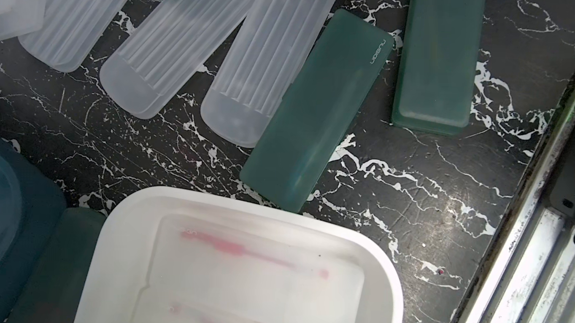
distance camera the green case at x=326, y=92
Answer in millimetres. 282 millimetres.
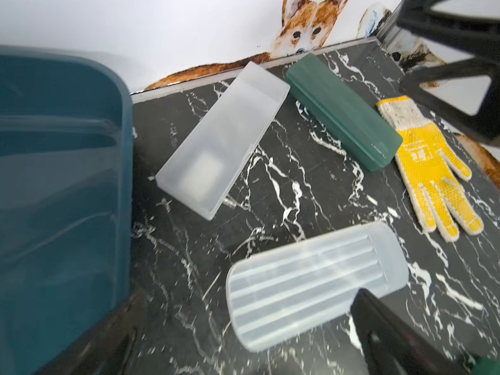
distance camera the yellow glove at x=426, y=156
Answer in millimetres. 348 millimetres.
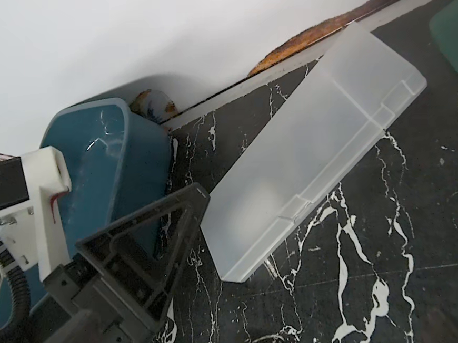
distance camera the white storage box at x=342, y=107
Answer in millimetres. 256 millimetres.
